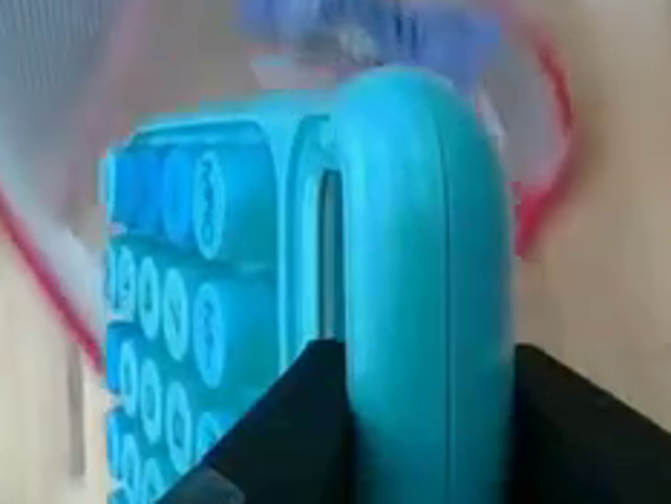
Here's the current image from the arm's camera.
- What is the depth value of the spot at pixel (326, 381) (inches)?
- around 3.7 inches
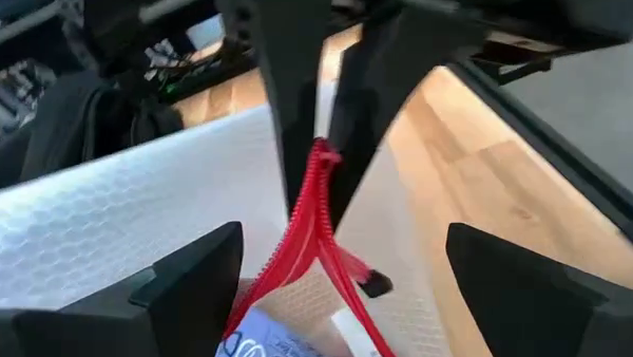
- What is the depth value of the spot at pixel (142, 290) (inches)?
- around 2.5 inches
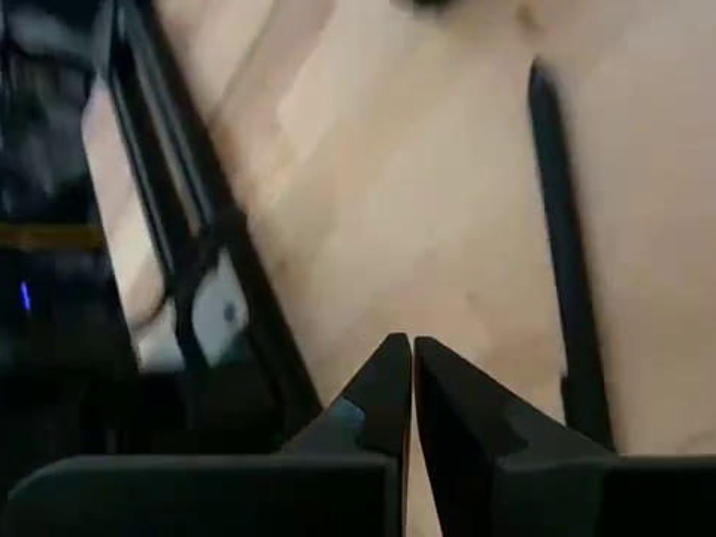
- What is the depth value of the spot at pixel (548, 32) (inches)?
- around 6.4 inches
